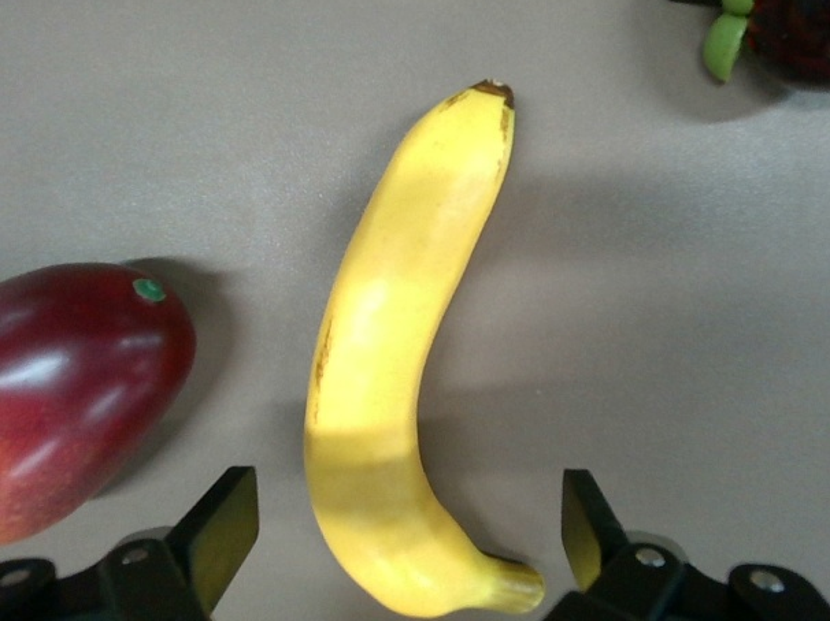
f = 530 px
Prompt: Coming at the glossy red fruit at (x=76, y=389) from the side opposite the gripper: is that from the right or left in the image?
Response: Left.

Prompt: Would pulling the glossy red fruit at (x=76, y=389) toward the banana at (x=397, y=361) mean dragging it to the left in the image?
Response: No.

